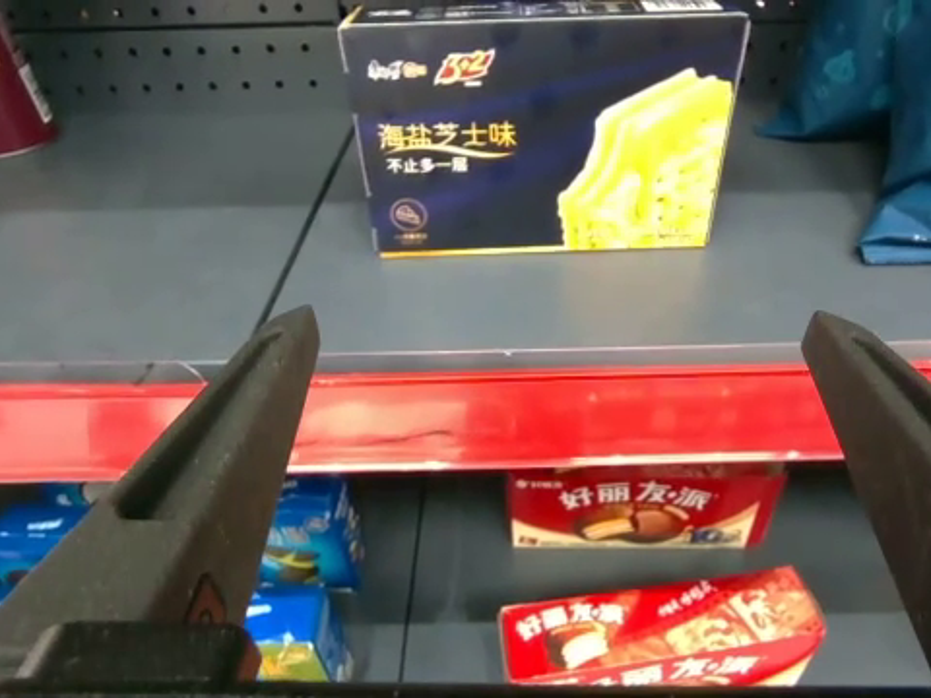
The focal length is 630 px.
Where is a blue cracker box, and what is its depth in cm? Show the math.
Position in the image: (544, 130)
Opposite edges: (353, 129), (730, 129)
Apparent span = 730 - 353 = 377 px
Physical span: about 17.9 cm
Distance from the camera = focal length * physical span / apparent span = 630 * 17.9 / 377 = 29.9 cm
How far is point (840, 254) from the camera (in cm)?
32.1
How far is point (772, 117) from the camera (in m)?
0.47
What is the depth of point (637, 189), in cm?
32.2
